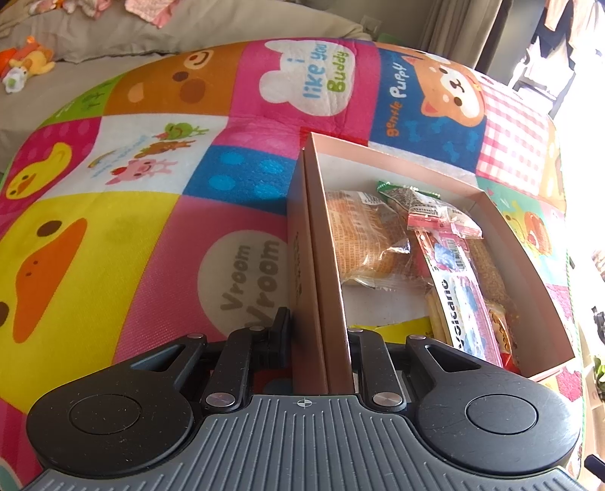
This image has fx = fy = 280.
Less than 10 centimeters between the lens and the pink cardboard box at column 529, row 264? Reply YES or NO. -> NO
Is the distance from the camera to the point at column 186, row 145 greater than the distance to the point at column 259, row 290? Reply YES or NO. -> YES
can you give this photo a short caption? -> gripper at a box on a colorful quilt
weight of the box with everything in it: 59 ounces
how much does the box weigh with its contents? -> 59 ounces
Can you tell if the point at column 521, row 252 is more than 10 centimeters away from the camera? Reply YES or NO. -> YES
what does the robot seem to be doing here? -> it seems to be gripping the edge of a box with packaged items in it.
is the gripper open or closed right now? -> it looks mostly closed, with its fingers around the box's wall.
